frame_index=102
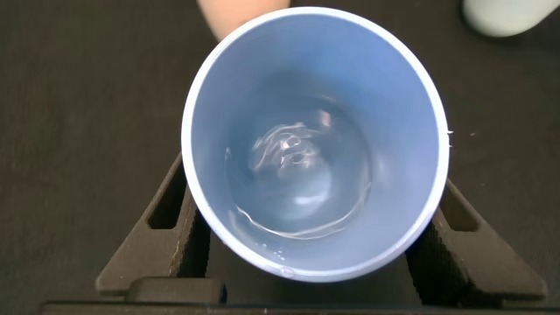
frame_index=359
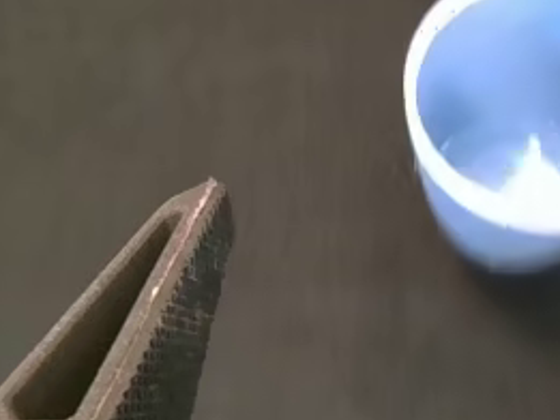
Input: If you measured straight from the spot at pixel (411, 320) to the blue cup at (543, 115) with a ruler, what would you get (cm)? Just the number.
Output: 9.6
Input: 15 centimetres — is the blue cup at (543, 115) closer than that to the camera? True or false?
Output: false
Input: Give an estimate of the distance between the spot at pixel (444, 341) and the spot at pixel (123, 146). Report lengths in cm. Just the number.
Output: 16.5
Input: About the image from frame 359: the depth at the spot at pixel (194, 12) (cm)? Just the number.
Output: 34.3
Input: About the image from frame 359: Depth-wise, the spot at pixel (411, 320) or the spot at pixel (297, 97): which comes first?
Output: spot at pixel (411, 320)
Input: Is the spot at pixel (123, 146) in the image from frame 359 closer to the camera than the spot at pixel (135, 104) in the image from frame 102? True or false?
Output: false
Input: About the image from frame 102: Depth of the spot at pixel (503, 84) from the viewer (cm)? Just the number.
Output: 23.5
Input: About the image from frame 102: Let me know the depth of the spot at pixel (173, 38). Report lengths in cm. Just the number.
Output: 26.4
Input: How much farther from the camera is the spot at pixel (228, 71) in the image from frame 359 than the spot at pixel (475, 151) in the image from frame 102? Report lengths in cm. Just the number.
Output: 11.3
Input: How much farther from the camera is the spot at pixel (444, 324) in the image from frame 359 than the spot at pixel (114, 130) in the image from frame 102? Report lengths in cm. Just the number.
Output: 3.7
